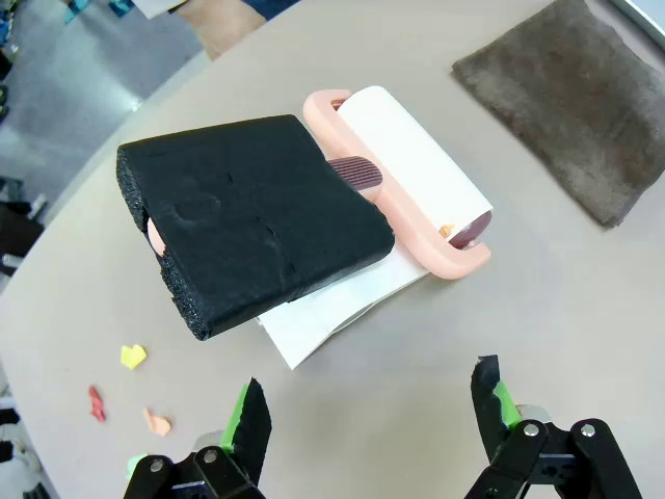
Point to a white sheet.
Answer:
(333, 311)

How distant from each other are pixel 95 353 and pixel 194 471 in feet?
0.869

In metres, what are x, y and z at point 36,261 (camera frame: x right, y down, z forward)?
(-0.313, 0.007, 0.312)

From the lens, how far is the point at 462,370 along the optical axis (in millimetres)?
225

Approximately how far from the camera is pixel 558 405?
20.8cm

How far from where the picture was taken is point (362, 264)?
5.92 inches

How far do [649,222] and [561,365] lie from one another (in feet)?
0.431

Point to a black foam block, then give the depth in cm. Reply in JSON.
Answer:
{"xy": [249, 224], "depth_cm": 13.1}

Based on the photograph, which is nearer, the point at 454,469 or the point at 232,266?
the point at 232,266

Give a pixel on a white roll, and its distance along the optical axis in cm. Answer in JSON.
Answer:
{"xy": [410, 177], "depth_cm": 19.4}

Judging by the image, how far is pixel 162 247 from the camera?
0.116 metres

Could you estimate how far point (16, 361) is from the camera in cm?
29.9

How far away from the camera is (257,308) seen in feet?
0.393

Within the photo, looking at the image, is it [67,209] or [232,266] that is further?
[67,209]

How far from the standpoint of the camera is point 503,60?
246 mm

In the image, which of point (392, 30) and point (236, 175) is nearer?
point (236, 175)

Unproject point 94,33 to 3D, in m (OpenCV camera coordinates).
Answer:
(-1.001, -0.924, 1.155)

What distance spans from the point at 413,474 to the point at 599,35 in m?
0.384

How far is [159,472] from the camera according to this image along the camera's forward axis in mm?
76

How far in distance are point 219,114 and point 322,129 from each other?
5.34 inches
